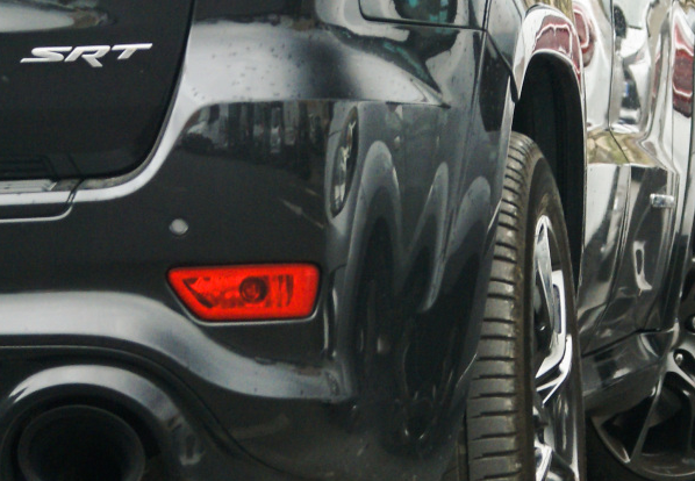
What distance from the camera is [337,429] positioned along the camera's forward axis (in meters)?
4.98

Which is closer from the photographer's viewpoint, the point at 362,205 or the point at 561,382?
the point at 362,205

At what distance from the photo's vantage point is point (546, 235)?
632 centimetres

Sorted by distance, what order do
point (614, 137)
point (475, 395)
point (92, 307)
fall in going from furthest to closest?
point (614, 137), point (475, 395), point (92, 307)

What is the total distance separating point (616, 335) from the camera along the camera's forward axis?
7865 millimetres

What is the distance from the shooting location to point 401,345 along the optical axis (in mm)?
5107

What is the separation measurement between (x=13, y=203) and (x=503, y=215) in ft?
3.86

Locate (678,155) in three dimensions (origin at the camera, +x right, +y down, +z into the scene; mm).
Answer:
(634, -164, 8366)

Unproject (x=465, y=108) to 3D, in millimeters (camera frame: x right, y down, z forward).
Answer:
(145, -163, 5381)

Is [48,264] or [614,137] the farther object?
[614,137]

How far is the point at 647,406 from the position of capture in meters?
9.21

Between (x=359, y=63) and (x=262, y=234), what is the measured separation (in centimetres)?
26

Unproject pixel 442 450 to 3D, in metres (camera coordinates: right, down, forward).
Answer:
(0.12, 0.26, 5.37)

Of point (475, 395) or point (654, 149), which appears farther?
point (654, 149)

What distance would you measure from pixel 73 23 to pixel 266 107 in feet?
0.78

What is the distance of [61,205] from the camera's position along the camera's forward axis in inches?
190

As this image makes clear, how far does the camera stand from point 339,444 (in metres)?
5.00

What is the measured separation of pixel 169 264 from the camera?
4.83 meters

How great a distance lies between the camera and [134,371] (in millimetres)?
4822

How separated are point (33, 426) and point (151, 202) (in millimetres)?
287

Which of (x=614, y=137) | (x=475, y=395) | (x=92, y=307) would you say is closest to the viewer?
(x=92, y=307)

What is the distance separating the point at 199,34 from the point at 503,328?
3.33ft

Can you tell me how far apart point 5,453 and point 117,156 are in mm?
357
